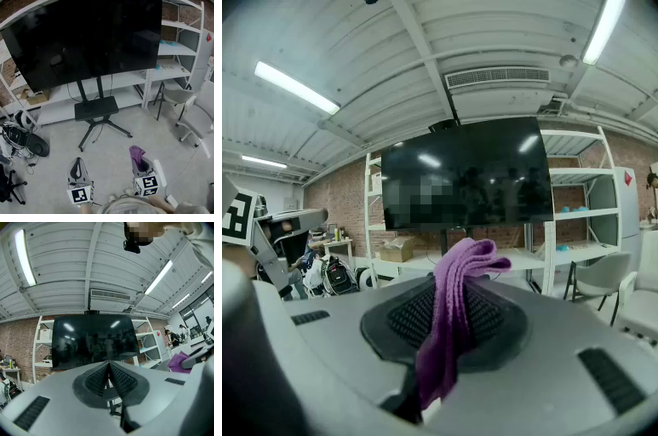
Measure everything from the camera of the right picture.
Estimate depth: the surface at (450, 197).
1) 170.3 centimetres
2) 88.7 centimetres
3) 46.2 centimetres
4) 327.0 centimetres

2)

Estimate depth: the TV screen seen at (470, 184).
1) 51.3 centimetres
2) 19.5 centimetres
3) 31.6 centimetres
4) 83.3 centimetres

4)

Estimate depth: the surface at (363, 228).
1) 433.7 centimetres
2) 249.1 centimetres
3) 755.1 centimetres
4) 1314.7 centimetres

2)

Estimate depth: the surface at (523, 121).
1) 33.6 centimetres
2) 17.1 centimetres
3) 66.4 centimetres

3)

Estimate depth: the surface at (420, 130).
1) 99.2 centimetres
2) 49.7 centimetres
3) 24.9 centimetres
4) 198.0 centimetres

4)

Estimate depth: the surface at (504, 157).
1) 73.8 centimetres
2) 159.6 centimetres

1)

